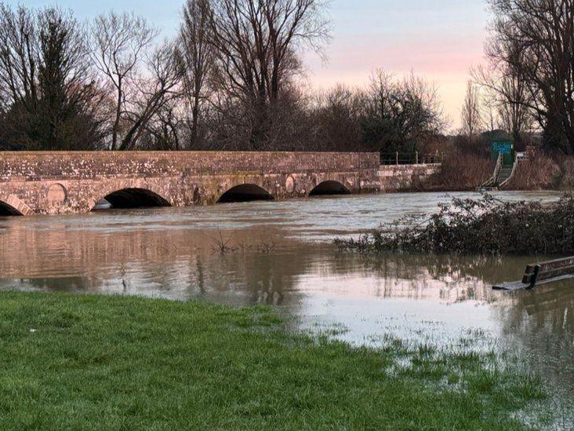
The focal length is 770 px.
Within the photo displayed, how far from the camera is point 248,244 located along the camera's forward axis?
1861 cm

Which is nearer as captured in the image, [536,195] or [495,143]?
[536,195]

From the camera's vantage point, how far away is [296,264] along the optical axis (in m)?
14.8

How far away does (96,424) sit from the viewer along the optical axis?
491cm

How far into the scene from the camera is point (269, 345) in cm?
726

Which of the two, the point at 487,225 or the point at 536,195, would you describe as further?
the point at 536,195

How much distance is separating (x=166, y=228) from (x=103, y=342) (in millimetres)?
16569

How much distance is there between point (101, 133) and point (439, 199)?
885 inches

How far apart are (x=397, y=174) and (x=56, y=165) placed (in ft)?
79.2

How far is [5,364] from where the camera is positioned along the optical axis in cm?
640

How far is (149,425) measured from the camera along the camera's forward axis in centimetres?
492

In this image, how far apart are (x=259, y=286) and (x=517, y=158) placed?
3898 centimetres

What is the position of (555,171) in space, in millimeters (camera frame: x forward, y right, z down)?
(45296, 15791, -2582)

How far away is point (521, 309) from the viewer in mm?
9780

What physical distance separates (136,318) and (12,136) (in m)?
36.4

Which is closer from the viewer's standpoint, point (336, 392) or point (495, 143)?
point (336, 392)

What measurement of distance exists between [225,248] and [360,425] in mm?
12586

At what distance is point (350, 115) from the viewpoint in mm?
62078

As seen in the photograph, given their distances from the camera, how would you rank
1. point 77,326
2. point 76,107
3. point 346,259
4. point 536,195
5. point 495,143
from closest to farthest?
point 77,326
point 346,259
point 536,195
point 76,107
point 495,143

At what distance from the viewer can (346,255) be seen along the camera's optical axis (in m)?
16.1

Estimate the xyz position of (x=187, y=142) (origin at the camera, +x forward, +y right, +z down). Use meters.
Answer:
(53.52, -6.94, -5.06)

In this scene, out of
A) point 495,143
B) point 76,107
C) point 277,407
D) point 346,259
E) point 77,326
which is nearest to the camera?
point 277,407

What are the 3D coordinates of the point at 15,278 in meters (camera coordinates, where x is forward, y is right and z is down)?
(13.85, -4.87, 1.13)
